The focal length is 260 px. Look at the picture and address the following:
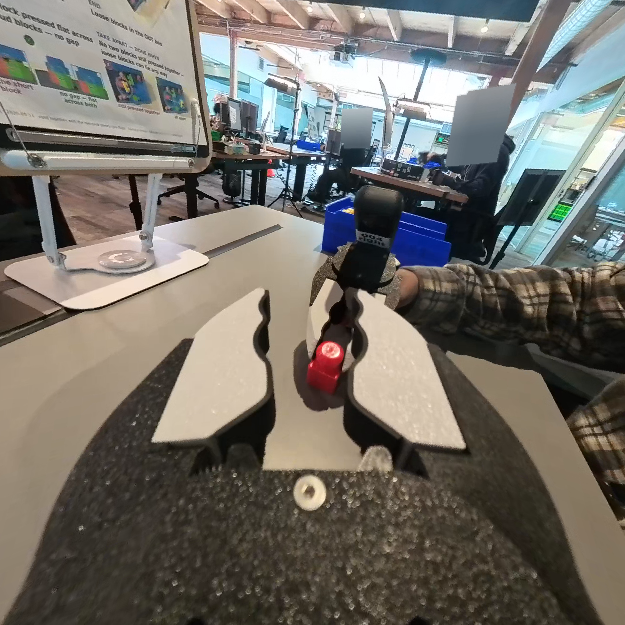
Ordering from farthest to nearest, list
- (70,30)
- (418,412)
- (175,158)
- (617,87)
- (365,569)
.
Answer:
(617,87) → (175,158) → (70,30) → (418,412) → (365,569)

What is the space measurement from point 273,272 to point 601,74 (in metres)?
6.106

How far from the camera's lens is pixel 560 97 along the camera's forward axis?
14.591ft

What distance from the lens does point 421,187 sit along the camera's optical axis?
1.613 metres

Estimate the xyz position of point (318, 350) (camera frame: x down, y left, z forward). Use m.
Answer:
(0.037, -0.006, 0.257)

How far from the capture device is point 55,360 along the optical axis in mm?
254

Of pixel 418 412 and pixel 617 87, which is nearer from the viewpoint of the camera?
pixel 418 412

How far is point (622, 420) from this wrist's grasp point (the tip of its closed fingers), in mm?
403

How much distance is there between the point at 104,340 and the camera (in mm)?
285

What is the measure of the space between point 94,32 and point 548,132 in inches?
256.44

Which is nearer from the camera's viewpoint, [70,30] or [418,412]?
[418,412]

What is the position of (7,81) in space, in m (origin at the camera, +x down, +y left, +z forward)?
(-0.200, 0.264, 0.227)

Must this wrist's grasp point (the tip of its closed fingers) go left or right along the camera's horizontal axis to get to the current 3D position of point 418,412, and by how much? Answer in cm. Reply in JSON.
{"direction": "right", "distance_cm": 2.9}

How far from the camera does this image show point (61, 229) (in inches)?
35.59

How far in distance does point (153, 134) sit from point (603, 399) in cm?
67.1

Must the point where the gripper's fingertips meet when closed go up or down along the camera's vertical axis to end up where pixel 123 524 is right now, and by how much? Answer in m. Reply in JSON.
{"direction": "down", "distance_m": 0.046}

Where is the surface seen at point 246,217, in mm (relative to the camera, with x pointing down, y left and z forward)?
(-268, 187, 742)

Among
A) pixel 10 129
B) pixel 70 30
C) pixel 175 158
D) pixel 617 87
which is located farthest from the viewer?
pixel 617 87

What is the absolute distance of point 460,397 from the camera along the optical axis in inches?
2.90

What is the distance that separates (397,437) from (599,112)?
20.064 feet

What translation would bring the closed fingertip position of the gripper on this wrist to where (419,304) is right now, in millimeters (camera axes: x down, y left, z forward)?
(-2, -154, 231)

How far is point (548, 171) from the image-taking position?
139.8cm

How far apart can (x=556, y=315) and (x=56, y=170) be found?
2.078 feet

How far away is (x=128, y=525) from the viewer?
4.5 centimetres

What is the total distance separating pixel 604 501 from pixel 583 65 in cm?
689.4

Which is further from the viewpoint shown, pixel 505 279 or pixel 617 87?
pixel 617 87

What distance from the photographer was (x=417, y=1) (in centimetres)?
304.2
